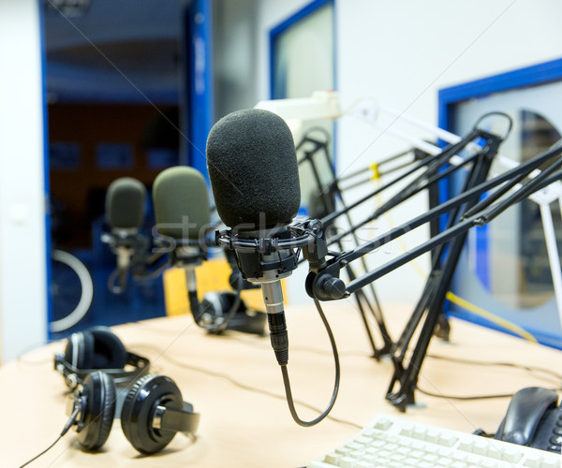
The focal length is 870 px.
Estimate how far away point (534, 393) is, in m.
1.050
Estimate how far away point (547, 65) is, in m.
1.466
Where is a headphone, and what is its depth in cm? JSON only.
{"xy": [135, 412], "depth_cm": 101.0}
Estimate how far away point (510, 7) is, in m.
1.482
